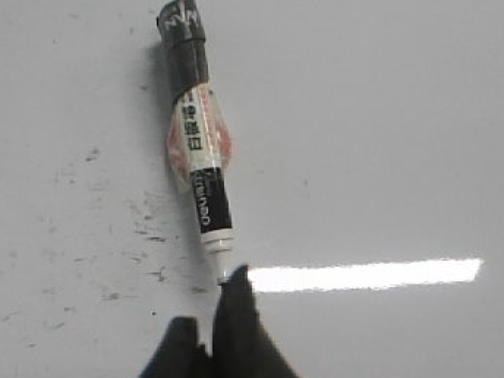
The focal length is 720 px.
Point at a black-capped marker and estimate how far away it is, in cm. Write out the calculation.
Pixel: (198, 139)
Endpoints: (169, 143), (229, 138)
Size in pixels = sqrt((229 - 169)^2 + (143 - 138)^2) = 60 px
Actual size: about 2.7 cm
Distance = focal length * actual size / size in pixels = 720 * 2.7 / 60 = 32.4 cm
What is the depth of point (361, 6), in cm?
35.6
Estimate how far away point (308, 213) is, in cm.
33.8
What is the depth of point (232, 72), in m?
0.349
